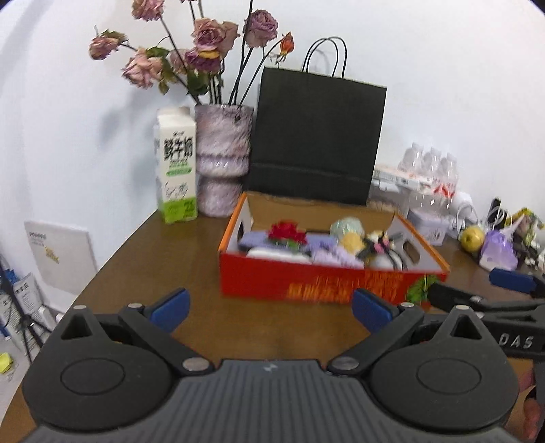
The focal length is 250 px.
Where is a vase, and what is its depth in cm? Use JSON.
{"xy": [224, 126], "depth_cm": 45.3}
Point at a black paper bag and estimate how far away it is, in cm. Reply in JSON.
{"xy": [316, 133], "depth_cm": 47.0}
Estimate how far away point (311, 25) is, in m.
0.46
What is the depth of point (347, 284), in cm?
30.6
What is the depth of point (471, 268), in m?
0.45
